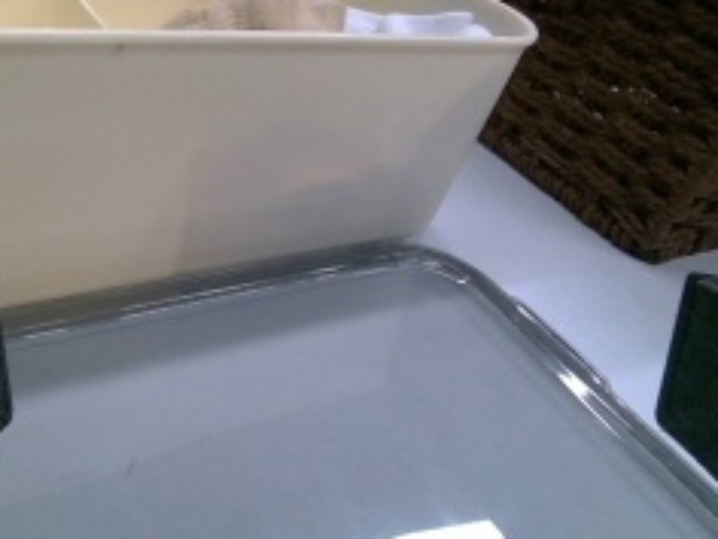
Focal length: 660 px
Please compute the straight-line distance between the surface at (637, 513) and the surface at (479, 278). Reply in plain English.
=> From the surface at (637, 513) to the surface at (479, 278) it is 3.4 inches.
Tell me how far into the scene the surface at (503, 503) sits, measured from the camera. Reply in plain English.
=> By my estimate, the surface at (503, 503) is 6.4 inches from the camera.
Which is further off, the surface at (406, 528) or the surface at (491, 397)? Reply in plain English.
=> In terms of distance to the camera, between the surface at (406, 528) and the surface at (491, 397) the larger belongs to the surface at (491, 397).
how far between the surface at (506, 470) and the surface at (406, 528)
Reply in plain English.
=> Taking depth into account, the surface at (506, 470) and the surface at (406, 528) are 1.4 inches apart.
depth of the surface at (479, 278)
Reply in plain English.
=> The surface at (479, 278) has a depth from the camera of 9.1 inches.
